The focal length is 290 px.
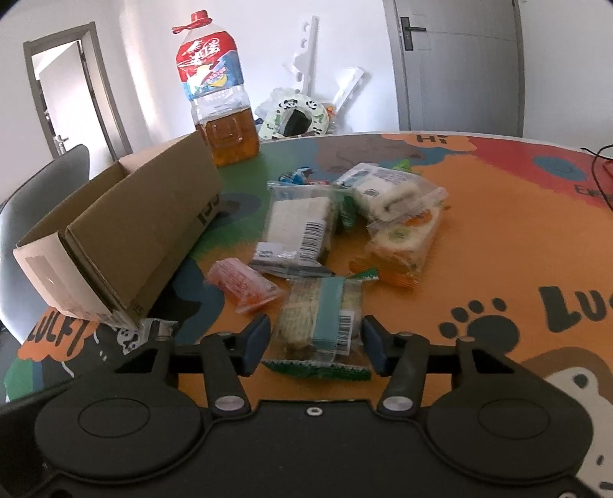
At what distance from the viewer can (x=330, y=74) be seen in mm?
1592

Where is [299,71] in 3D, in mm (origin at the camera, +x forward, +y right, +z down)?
(1539, -95, -1137)

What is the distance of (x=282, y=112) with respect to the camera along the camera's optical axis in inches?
60.18

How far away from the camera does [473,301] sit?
0.166 meters

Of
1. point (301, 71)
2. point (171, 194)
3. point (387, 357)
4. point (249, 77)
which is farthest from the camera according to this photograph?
point (249, 77)

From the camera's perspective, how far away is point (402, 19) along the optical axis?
1227mm

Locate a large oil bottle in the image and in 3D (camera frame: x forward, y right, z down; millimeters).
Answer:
(218, 100), at (406, -159, -252)

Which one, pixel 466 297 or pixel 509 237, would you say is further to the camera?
pixel 509 237

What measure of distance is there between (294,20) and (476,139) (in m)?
1.683

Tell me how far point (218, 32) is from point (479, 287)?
50.1 centimetres

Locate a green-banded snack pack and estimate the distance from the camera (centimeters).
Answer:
(322, 318), 13.1 centimeters

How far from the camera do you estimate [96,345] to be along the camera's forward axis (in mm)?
188

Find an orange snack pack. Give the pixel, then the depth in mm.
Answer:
(245, 284), 192 mm

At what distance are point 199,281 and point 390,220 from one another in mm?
165

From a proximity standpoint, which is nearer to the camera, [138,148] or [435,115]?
[435,115]

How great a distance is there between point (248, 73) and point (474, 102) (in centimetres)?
154.3

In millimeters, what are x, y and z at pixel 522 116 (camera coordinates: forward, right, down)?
(1329, 1349, -883)

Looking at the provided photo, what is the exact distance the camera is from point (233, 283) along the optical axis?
197 millimetres

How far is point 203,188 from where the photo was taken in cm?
28.1

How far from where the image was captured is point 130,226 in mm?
183
